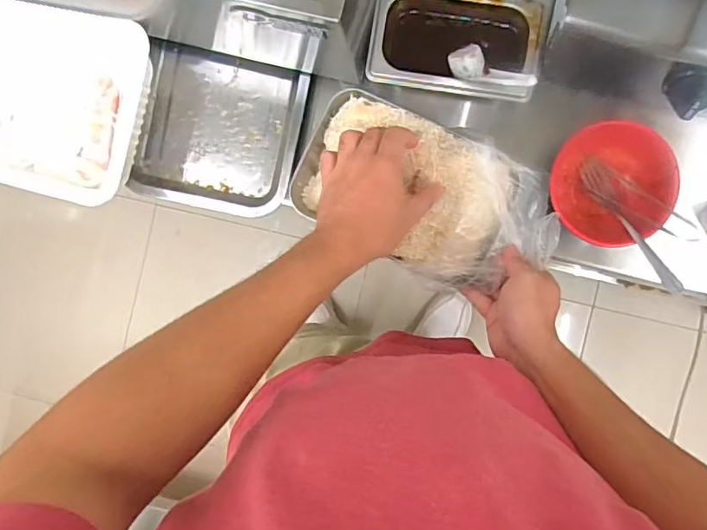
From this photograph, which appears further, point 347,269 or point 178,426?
point 347,269

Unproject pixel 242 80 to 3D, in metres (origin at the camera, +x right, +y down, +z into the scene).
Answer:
(-0.129, -0.218, 0.639)

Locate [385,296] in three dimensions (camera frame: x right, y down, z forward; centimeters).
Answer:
(9.2, 8.7, 147.0)

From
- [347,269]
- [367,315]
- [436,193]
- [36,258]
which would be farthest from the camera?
[36,258]

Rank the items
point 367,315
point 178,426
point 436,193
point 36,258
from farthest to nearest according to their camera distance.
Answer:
point 36,258
point 367,315
point 436,193
point 178,426

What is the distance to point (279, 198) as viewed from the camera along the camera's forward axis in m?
0.619

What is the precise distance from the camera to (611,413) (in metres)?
0.436

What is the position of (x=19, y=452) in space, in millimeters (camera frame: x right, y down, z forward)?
(-171, 96, 286)

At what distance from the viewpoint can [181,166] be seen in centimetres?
65.0

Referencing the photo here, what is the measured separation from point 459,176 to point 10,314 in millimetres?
1774

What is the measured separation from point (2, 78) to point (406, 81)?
0.471m

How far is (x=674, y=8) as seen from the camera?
1.564 feet

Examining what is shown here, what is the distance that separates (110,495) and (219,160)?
0.422 meters

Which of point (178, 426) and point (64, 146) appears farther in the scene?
point (64, 146)

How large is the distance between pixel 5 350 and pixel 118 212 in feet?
1.969

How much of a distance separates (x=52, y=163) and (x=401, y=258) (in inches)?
16.72

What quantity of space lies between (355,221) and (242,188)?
0.784 feet

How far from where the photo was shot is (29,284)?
1.845 meters

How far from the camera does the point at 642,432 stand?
16.37 inches

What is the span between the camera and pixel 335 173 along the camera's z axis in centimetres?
49.3

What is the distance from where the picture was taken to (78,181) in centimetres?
62.8

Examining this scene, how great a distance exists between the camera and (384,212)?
45.5cm
